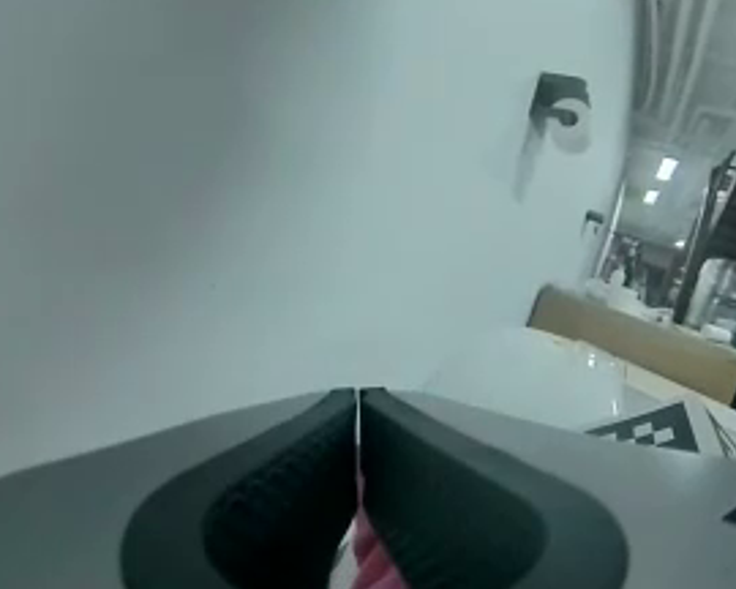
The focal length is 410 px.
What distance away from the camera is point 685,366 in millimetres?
1289

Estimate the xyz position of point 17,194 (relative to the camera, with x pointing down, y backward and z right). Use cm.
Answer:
(-4.1, -16.6, -17.8)

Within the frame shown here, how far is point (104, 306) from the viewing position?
0.774 feet

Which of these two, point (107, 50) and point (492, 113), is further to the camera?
point (492, 113)

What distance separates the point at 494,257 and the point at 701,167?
5.181 meters

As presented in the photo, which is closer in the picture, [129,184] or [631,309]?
[129,184]

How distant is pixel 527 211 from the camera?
989 mm

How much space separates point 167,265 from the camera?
26.1 cm

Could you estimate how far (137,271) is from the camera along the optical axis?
0.803 feet

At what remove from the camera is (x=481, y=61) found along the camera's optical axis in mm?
499

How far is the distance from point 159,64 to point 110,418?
0.806 feet

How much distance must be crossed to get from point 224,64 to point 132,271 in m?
0.146

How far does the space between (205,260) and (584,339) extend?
151.5cm

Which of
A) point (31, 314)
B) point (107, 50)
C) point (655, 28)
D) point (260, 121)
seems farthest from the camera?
point (655, 28)

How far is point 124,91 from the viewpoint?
184 mm

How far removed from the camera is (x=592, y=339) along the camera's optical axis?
57.59 inches

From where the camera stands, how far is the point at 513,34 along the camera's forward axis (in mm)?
557

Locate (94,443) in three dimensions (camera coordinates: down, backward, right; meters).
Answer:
(0.117, -0.270, -0.194)

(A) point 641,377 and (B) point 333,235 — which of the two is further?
(A) point 641,377

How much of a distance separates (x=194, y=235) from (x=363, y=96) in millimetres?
196

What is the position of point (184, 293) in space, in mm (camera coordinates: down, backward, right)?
(3, -282, -130)

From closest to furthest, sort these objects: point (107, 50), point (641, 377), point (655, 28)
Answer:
1. point (107, 50)
2. point (641, 377)
3. point (655, 28)

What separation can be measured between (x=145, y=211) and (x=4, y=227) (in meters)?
0.083
